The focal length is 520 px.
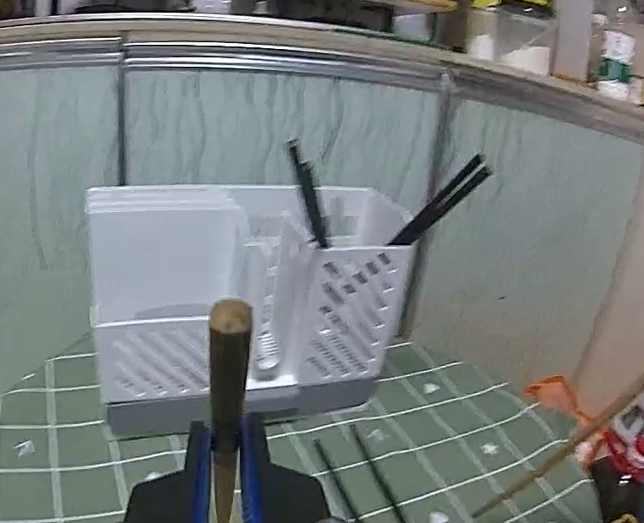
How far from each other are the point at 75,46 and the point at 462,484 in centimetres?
67.7

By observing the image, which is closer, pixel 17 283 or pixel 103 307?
pixel 103 307

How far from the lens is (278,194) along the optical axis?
42.7 cm

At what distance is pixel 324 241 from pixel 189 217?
0.095 metres

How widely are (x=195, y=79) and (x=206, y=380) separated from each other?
1.433 ft

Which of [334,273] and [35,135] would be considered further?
[35,135]

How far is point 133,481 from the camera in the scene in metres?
0.336

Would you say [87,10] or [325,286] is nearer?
[325,286]

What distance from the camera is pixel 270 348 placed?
0.396 m

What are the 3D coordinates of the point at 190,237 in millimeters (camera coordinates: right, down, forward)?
(-90, -17, 350)

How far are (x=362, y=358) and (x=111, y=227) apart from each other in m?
0.230

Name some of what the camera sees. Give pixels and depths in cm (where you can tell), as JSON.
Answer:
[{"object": "brown wooden chopstick", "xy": [225, 378]}, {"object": "green checked table", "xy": [69, 419], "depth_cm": 38.0}, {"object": "white utensil holder", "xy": [309, 316], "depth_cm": 39.2}]

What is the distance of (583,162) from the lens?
790 mm

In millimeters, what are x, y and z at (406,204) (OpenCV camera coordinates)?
(129, -86, 777)

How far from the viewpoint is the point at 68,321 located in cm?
75.4

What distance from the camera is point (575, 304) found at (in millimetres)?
906

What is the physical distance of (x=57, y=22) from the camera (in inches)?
23.31

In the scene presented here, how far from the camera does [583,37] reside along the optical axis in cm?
78.1
